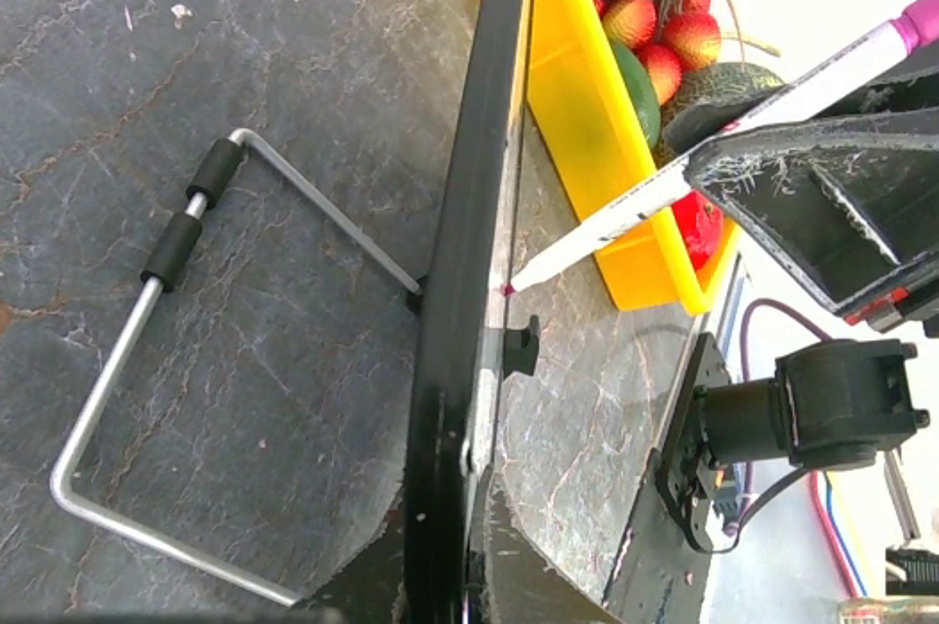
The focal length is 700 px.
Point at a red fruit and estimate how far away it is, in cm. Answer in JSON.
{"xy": [689, 32], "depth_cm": 46.3}
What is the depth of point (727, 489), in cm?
58.6
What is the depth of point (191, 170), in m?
0.238
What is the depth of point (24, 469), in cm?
18.2
